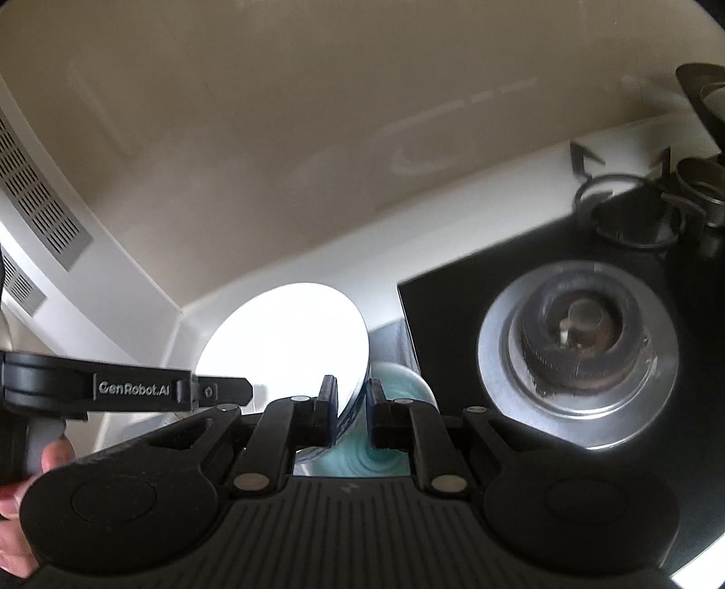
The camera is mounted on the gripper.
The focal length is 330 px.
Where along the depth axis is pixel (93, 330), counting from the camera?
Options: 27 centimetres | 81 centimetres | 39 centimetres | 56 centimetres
39 centimetres

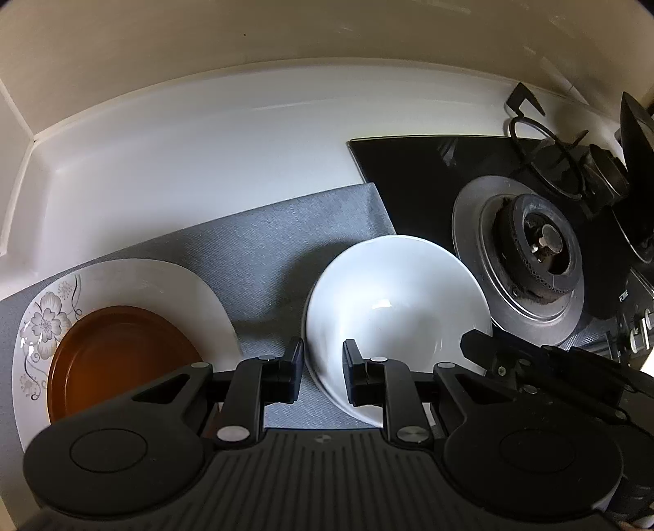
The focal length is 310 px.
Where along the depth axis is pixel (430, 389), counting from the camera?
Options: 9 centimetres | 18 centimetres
9 centimetres

